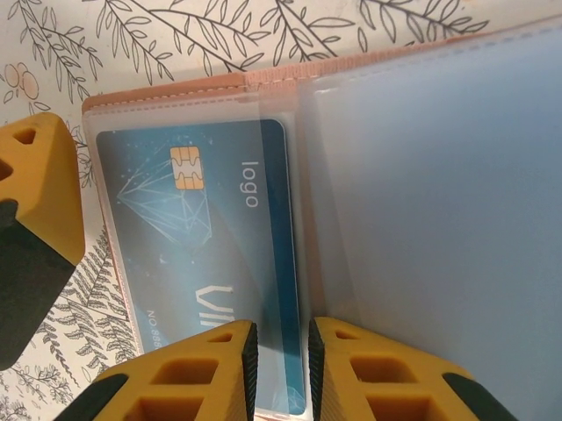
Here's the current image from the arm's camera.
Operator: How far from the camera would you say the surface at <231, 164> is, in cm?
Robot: 8.6 centimetres.
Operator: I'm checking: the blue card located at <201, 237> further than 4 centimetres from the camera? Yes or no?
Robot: Yes.
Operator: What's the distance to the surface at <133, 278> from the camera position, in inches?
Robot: 4.5 inches.
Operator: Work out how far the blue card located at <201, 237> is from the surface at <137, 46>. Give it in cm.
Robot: 5.8 centimetres.
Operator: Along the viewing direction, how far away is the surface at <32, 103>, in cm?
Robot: 12.6 centimetres.
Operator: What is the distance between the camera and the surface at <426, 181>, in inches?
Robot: 2.8 inches.
